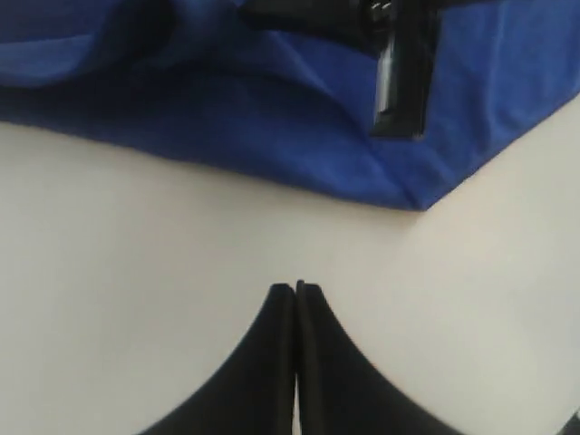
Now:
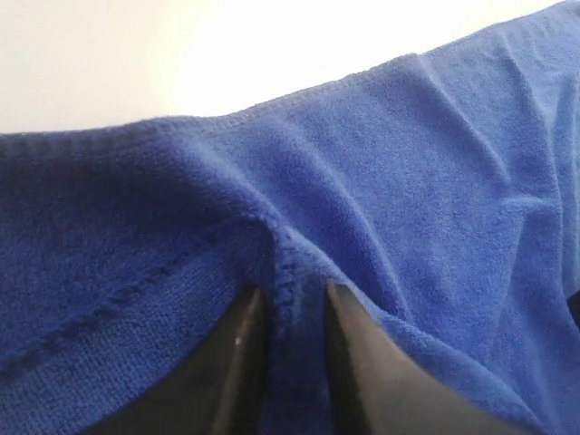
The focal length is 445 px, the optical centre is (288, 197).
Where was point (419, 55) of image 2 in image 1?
out of view
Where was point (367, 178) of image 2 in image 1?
out of view
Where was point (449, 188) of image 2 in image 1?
out of view
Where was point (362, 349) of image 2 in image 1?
on the gripper
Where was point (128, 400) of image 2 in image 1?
on the gripper
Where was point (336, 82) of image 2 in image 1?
out of view
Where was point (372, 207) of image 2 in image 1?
out of view
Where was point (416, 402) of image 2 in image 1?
on the gripper
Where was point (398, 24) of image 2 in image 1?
out of view
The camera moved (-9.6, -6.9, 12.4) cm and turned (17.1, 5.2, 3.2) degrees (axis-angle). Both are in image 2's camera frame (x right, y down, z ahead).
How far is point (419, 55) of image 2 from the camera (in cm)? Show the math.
Same point in image 1: out of view, so can't triangulate
Estimated depth ≈ 23.4 cm
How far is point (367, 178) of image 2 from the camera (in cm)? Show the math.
Same point in image 1: out of view, so can't triangulate
Estimated depth ≈ 18.2 cm
